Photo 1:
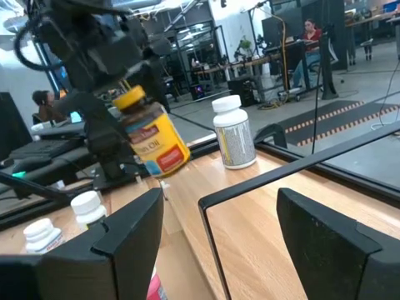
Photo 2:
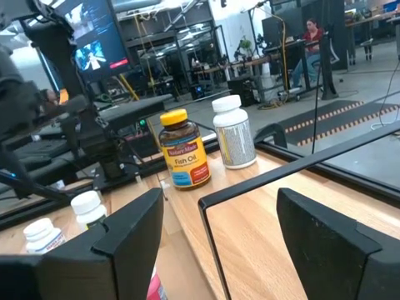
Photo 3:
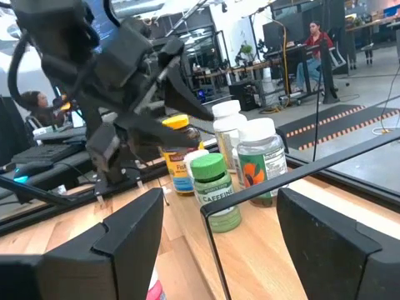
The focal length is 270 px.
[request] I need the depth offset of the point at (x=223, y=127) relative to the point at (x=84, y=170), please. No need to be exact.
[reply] -0.5 meters
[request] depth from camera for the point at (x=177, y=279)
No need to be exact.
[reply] 0.4 meters
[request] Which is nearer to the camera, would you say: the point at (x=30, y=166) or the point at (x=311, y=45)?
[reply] the point at (x=30, y=166)
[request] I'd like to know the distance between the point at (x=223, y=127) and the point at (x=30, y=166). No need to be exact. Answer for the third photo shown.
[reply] 0.8 meters
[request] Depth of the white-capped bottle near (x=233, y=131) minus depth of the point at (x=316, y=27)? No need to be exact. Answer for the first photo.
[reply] -3.2 meters
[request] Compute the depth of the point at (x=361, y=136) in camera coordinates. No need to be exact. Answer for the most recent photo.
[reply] 2.7 meters
